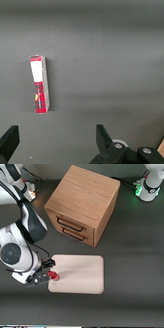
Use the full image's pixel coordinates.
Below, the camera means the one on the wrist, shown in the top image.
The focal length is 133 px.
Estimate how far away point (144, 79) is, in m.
0.535
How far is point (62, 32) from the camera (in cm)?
50.1
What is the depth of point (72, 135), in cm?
57.9
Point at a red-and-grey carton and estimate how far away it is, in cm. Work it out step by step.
Position in the image: (40, 85)
Edges: (37, 55), (43, 113)
Span in the image = √((43 - 37)² + (113 - 55)²) = 58 px
Physical span ≈ 20.8 cm
Distance = focal length × physical span / span in the image = 133 × 20.8 / 58 = 47.7 cm
